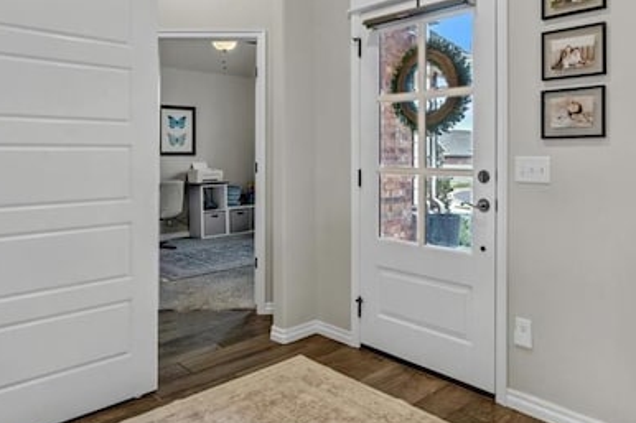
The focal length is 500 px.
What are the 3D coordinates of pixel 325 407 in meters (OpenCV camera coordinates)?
(0.05, 0.90, 2.44)

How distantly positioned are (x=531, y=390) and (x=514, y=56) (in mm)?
1536

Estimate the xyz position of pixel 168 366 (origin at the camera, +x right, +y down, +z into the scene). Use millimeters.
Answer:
(-818, 856, 3045)

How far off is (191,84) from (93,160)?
5.69 metres

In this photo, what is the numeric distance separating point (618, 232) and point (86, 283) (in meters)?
2.34

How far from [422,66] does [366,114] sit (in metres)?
0.48

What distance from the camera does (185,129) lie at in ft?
25.4

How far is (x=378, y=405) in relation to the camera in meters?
2.42

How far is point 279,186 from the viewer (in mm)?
3312

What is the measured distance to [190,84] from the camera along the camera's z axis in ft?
25.5

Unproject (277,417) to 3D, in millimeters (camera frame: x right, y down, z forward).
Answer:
(-164, 906, 2375)

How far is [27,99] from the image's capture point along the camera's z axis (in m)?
2.25

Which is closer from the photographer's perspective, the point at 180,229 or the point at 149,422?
the point at 149,422

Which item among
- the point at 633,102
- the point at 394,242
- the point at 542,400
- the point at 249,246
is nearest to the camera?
the point at 633,102

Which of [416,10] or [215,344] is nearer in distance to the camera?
[416,10]

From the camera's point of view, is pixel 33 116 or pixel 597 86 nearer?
pixel 597 86

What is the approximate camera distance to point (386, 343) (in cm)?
299

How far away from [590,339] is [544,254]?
1.29 feet

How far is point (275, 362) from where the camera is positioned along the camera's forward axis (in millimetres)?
3001

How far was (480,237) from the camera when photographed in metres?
2.42

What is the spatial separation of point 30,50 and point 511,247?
7.52 ft

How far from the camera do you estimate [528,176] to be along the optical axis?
2.19 metres

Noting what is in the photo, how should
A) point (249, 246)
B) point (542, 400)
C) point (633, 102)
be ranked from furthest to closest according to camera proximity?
1. point (249, 246)
2. point (542, 400)
3. point (633, 102)
